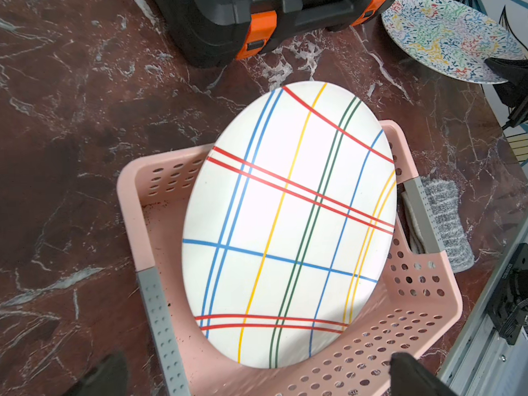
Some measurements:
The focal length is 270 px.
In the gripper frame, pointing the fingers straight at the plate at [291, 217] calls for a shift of 3.2 cm right and 3.3 cm down.
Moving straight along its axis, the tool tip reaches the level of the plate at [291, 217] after 16.0 cm.
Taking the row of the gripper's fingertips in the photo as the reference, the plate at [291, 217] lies above it.
